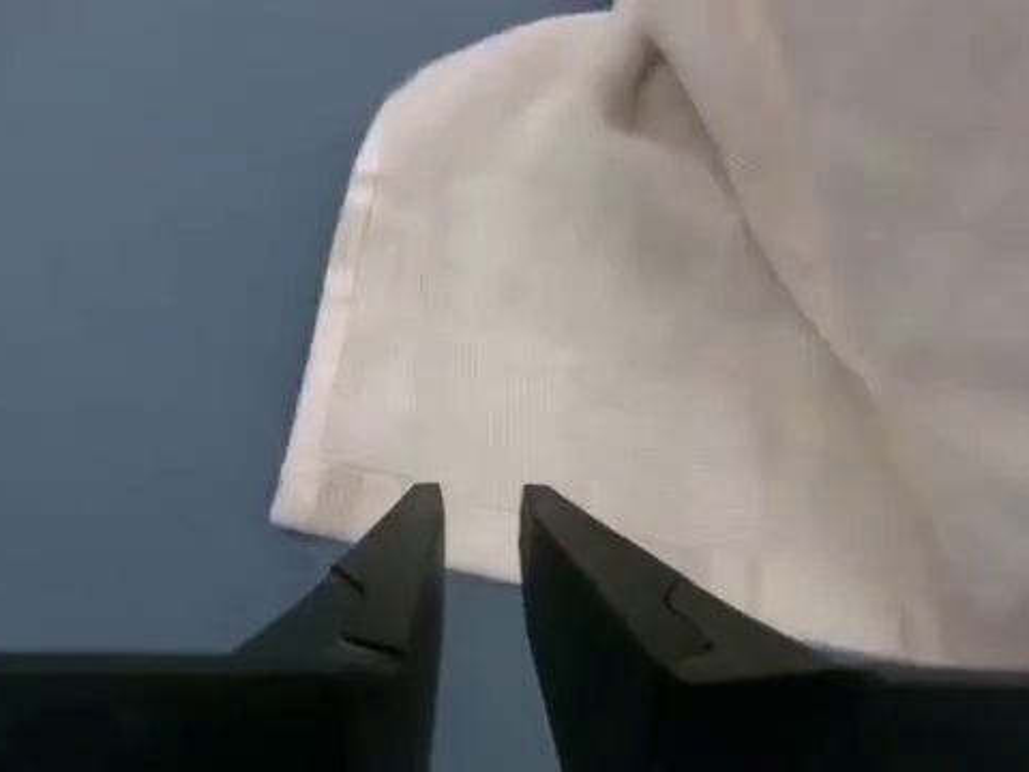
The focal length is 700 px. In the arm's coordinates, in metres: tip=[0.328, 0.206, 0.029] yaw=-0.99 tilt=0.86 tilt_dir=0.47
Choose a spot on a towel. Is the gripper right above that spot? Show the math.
Towel: pixel (374, 464)
Going straight down, the gripper lands at: (452, 569)
Offset right in the image: about -0.017 m
Offset up in the image: about 0.022 m
Image right, in the arm's axes = (cos(yaw), sin(yaw)) = (cos(-0.99), sin(-0.99)) = (0.549, -0.836)
Image up, in the arm's axes = (-sin(yaw), cos(yaw)) = (0.836, 0.549)
Move = offset right * image right + offset up * image up = -0.017 * (0.549, -0.836) + 0.022 * (0.836, 0.549) = (0.009, 0.026) m
New position = tip + move = (0.328, 0.206) + (0.009, 0.026) = (0.337, 0.232) m
Distance to move = sqrt(0.009^2 + 0.026^2) = 0.028 m
Lined up (within 0.02 m)? 0.028 >= 0.02, so no
